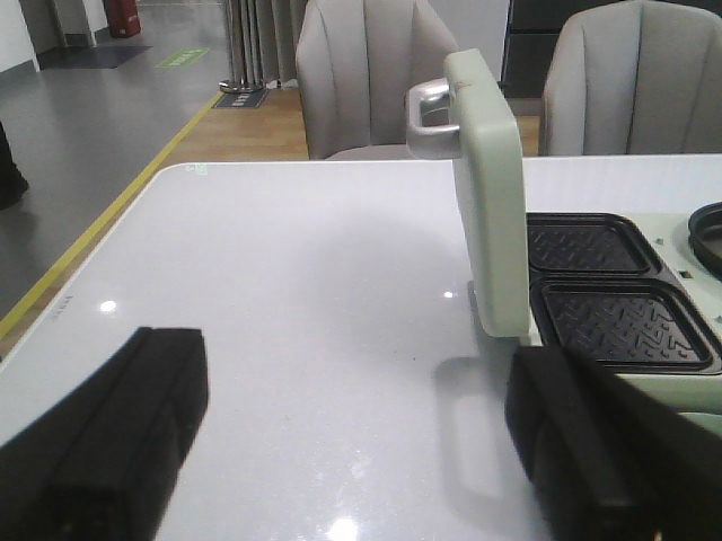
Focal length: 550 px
- lens-to-spot at pixel column 579, row 124 distance (centimetres): 129.3
- lens-to-spot at pixel column 298, row 241 distance (centimetres): 69.8
- lens-to-spot at pixel column 419, row 315 distance (centimetres): 56.6
